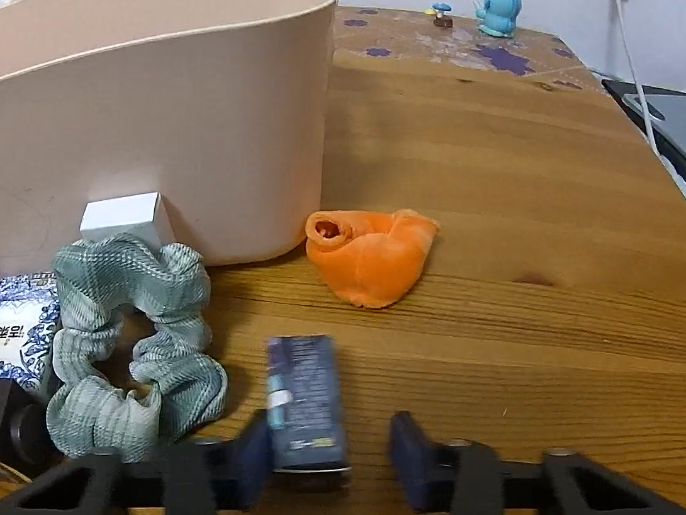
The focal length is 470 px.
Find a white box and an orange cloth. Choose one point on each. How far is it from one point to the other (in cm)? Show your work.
White box: pixel (124, 219), depth ≈ 16.0 cm
Orange cloth: pixel (372, 257), depth ≈ 20.3 cm
Difference in the image plane ≈ 9.5 cm
Depth difference = 20.3 - 16.0 = 4.3 cm
Distance = sqrt(difference in the image plane^2 + depth difference^2) = sqrt(9.5^2 + 4.3^2) = 10.4 cm
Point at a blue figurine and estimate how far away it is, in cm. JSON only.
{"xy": [498, 8], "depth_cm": 44.2}
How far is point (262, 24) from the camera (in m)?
0.123
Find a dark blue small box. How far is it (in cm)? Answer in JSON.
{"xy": [306, 401], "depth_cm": 14.6}
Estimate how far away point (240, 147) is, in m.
0.159
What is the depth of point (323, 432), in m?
0.138
